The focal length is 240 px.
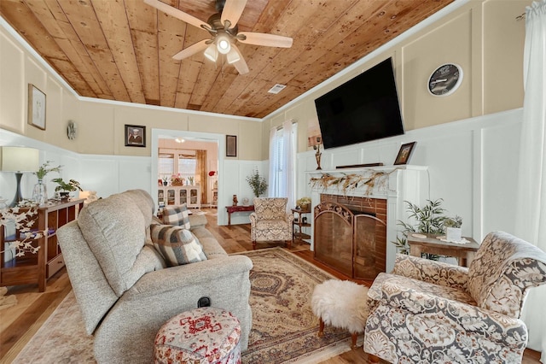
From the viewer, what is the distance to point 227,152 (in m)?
6.07

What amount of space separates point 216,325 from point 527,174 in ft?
7.41

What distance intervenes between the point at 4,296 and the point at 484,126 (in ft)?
15.5

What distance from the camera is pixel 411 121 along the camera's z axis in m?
2.59

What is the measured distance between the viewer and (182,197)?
28.3 ft

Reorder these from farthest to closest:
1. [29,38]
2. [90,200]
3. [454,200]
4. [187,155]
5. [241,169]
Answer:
[187,155], [241,169], [90,200], [29,38], [454,200]

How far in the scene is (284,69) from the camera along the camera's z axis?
3477 millimetres

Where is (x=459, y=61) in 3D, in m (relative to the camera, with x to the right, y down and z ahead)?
(1.72, -1.12, 2.19)

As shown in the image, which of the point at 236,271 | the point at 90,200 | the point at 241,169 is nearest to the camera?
the point at 236,271

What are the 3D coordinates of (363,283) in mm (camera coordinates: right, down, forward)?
(1037, 1154, 2699)

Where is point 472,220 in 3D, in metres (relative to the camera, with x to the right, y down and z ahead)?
(1.78, 0.35, 2.11)

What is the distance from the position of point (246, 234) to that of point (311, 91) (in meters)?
3.12

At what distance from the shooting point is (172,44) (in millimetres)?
2855

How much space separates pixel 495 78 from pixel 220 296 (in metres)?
2.70

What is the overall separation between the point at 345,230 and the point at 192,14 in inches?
116

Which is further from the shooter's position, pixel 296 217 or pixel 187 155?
pixel 187 155

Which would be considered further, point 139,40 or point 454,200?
point 139,40

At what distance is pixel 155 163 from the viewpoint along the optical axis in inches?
210

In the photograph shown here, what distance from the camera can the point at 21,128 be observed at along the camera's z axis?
109 inches

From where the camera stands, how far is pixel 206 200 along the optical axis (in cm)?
985

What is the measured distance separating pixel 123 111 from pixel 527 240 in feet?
20.8

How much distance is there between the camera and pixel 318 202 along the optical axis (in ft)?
12.2

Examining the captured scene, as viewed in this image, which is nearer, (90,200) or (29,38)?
(29,38)
